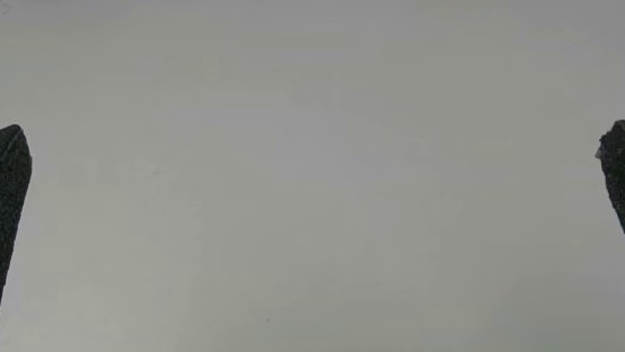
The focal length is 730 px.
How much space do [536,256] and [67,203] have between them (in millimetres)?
189

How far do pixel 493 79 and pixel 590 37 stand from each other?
6.7 cm

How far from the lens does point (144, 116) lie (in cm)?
34.4

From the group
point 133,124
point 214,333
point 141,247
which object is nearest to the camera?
point 214,333

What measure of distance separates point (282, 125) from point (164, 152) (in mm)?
56

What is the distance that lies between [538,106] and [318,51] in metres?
0.114

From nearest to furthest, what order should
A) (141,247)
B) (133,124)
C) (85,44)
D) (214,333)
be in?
(214,333), (141,247), (133,124), (85,44)

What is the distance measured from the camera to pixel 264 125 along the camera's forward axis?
337 millimetres

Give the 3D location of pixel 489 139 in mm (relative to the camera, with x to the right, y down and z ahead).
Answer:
(78, -16, 329)

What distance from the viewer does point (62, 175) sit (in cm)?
31.3

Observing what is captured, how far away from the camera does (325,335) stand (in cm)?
25.3

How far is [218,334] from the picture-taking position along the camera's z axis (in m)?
0.253

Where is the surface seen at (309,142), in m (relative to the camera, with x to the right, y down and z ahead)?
(-0.002, -0.015, 0.329)

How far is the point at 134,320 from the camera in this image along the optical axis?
0.257 metres

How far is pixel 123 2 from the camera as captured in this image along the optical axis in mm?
423

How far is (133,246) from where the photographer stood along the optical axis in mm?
283

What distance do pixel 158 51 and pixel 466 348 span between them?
0.750 ft

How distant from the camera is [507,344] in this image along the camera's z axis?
0.250 meters

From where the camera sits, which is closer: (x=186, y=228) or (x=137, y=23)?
(x=186, y=228)

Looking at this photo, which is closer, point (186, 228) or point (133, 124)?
point (186, 228)

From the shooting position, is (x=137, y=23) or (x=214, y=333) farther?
(x=137, y=23)

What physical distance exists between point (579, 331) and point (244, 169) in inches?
5.74

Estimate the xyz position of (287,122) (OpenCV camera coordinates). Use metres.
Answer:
(-0.012, -0.025, 0.338)
